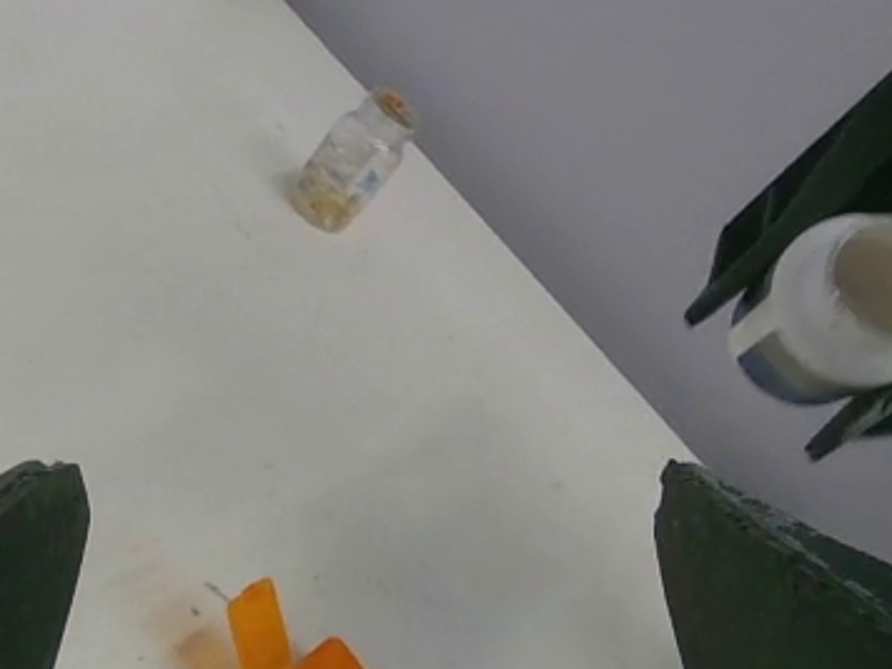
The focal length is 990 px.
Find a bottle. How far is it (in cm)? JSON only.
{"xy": [359, 154], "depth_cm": 64.8}
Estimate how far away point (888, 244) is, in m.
0.26
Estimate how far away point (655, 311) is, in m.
0.84
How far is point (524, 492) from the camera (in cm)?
62.3
